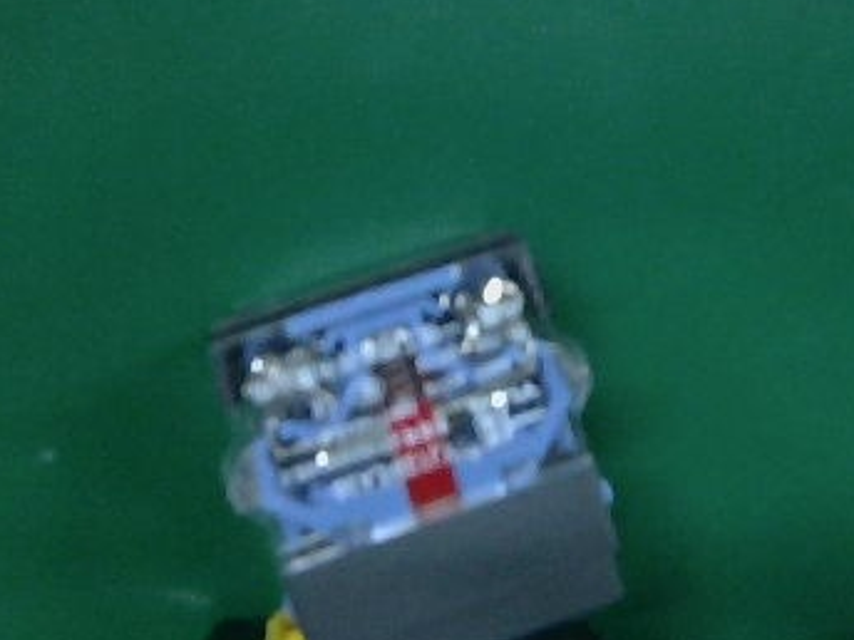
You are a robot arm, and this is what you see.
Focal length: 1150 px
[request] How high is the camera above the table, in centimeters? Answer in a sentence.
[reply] The camera is 13.3 centimeters above the table.
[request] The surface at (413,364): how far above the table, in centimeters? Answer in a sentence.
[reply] Relative to the table, the height of the surface at (413,364) is 1.7 centimeters.
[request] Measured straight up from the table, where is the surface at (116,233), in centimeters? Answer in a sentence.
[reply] The surface at (116,233) is 0.0 centimeters above the table.
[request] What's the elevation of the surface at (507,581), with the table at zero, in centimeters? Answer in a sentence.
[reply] Relative to the table, the height of the surface at (507,581) is 2.3 centimeters.
